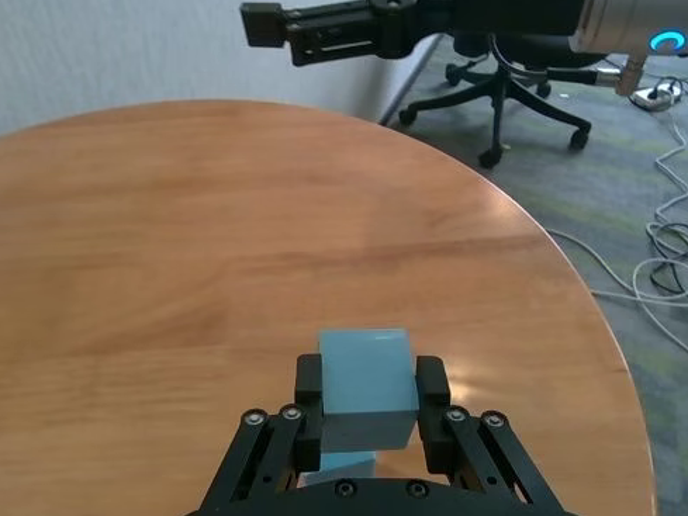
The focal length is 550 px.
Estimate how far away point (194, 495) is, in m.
0.271
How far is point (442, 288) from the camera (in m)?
0.372
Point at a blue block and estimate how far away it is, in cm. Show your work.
Position in the image: (367, 369)
Edges: (367, 331), (370, 449)
Apparent size = √((370 - 367)² + (449 - 331)²) = 118 px
True size ≈ 4.0 cm
Distance from the camera = focal length × true size / apparent size = 550 × 4.0 / 118 = 18.6 cm
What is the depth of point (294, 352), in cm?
33.4
